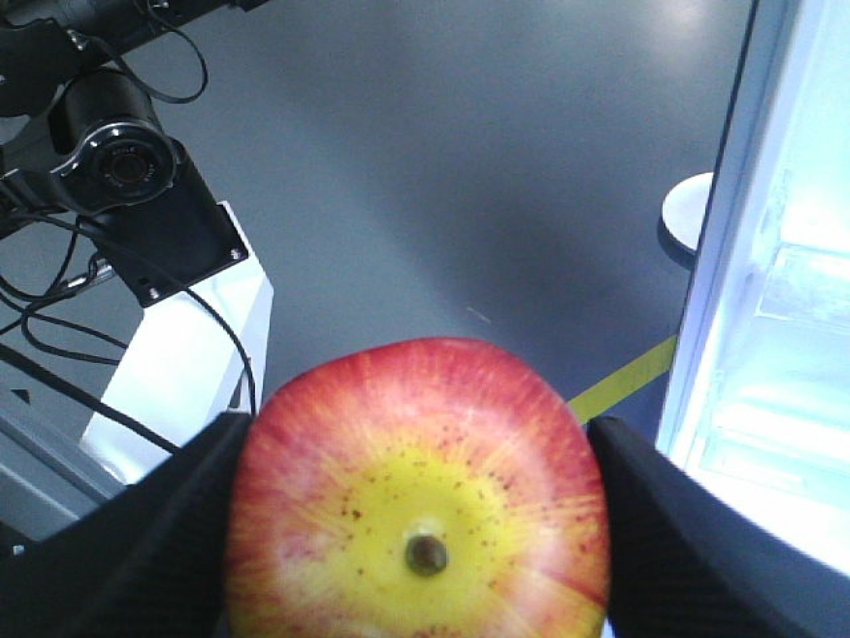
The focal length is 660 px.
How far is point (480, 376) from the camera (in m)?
0.104
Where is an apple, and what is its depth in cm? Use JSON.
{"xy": [420, 497], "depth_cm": 9.4}
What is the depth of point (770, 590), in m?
0.069
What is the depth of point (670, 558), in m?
0.083
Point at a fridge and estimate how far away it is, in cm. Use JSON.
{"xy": [753, 425], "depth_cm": 71.3}
